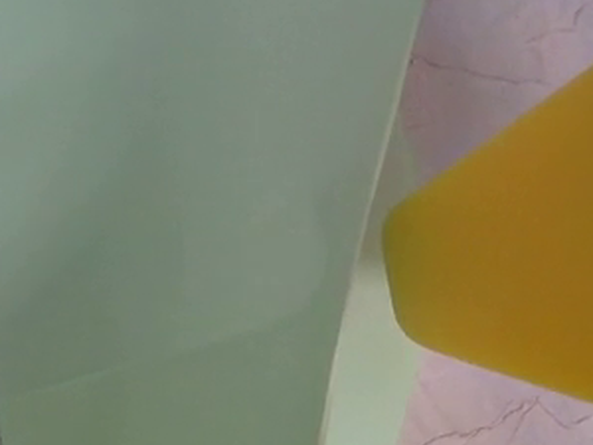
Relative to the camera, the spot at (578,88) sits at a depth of 6.7 centimetres.
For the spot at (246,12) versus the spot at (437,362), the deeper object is the spot at (437,362).
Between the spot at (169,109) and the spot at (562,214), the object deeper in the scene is the spot at (169,109).
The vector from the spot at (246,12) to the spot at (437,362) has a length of 8.0 centimetres.
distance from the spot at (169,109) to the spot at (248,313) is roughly 3.6 centimetres
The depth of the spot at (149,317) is 11.4 centimetres.
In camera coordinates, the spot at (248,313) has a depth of 12.9 centimetres.
